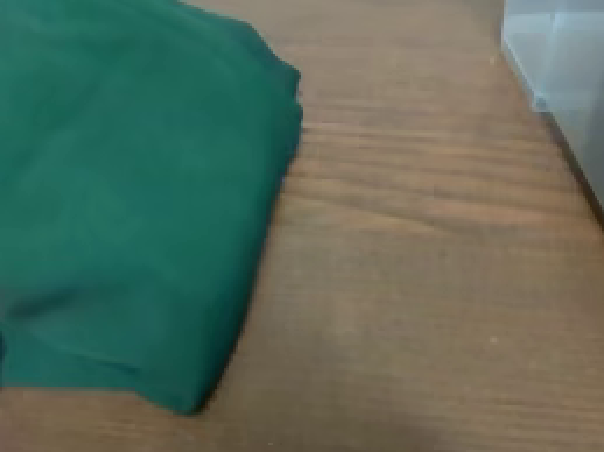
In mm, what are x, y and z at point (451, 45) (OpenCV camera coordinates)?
(80, -96, 419)

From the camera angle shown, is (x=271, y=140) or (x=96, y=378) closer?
(x=96, y=378)

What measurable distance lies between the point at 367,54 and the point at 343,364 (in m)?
0.202

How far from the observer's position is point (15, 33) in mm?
263

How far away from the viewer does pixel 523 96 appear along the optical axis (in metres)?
0.383

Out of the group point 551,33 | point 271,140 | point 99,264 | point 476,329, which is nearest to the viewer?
point 99,264

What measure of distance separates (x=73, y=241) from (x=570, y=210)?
204 mm

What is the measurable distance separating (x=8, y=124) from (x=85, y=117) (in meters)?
0.025

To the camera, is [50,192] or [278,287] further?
[278,287]

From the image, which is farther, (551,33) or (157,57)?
(551,33)

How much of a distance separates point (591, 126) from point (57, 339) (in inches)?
8.72

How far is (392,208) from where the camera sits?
324 millimetres

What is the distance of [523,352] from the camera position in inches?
10.59

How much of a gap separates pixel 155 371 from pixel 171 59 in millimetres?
119

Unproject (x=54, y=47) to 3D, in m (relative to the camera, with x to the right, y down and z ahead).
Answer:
(-0.085, -0.060, 0.265)

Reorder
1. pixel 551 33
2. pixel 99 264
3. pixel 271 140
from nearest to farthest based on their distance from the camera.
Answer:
pixel 99 264 → pixel 271 140 → pixel 551 33

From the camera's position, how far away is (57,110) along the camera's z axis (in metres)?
0.252

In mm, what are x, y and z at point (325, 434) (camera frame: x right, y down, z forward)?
(8, 69, 244)

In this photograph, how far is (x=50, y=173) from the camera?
0.788 ft

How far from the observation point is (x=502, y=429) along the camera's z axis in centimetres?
24.5

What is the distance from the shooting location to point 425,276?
0.296 meters

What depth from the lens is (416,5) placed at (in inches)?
17.75
